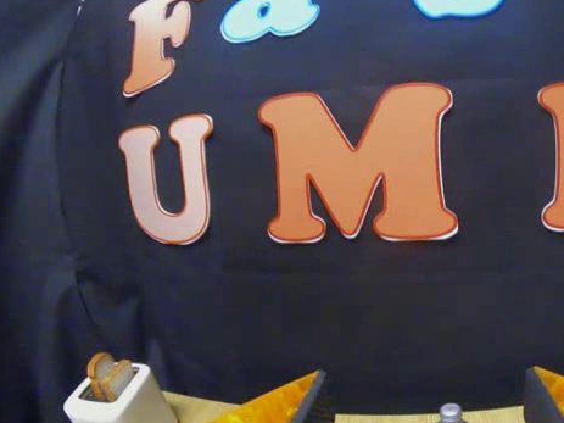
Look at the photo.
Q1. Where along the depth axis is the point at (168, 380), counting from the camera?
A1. 107.9 centimeters.

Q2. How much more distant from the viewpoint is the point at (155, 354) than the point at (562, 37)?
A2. 56.4 centimeters.

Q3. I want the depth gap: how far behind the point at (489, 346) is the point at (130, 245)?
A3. 32.6 centimeters.

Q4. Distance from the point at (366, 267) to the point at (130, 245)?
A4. 61.4 centimeters.

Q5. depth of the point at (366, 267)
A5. 73.2 centimeters.

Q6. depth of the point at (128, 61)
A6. 91.5 centimeters.

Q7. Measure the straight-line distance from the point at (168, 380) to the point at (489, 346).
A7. 91.0 centimeters.

